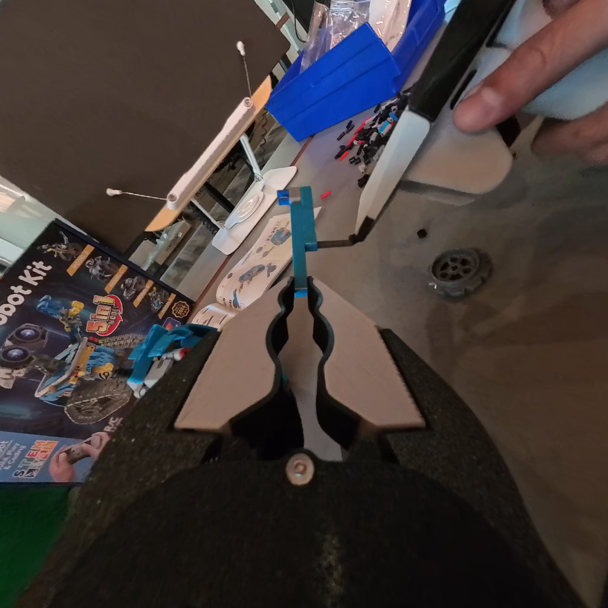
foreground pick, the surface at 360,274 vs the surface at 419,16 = surface at 360,274
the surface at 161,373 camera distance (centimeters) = 15.5
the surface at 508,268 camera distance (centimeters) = 16.9
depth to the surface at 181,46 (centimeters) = 37.7
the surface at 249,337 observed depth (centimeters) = 9.1
